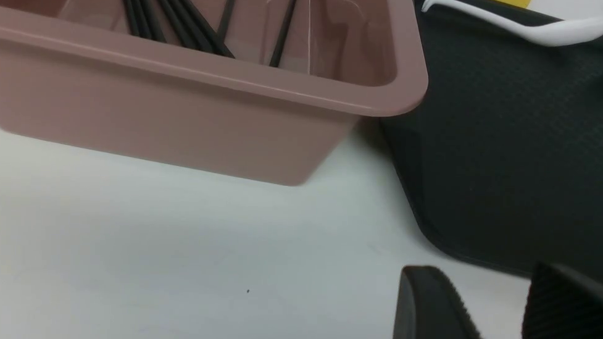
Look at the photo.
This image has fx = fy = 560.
The point at (260, 73) is at a depth of 8.4 inches.
For the point at (42, 270) versus the point at (505, 279), the deeper object is the point at (505, 279).
Between the point at (211, 78) and the point at (152, 234), the one lying at greater depth is the point at (152, 234).
Seen from the camera, the point at (94, 243) lies at a depth of 9.4 inches.
The point at (227, 99) lies at roughly 9.0 inches from the camera.
The straight-line distance between the point at (152, 234) and the point at (227, 99) is 2.9 inches.
